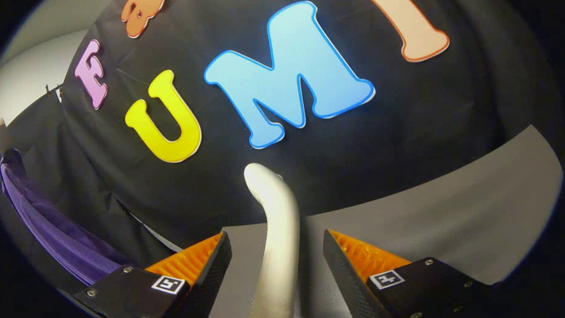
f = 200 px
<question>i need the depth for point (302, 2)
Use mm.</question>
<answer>318mm</answer>
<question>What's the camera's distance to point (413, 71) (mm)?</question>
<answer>352mm</answer>
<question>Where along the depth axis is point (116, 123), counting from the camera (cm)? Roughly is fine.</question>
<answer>61cm</answer>
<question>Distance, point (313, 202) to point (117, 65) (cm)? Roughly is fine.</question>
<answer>92cm</answer>
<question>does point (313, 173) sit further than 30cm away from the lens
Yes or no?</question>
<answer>yes</answer>
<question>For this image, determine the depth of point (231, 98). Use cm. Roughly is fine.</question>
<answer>50cm</answer>
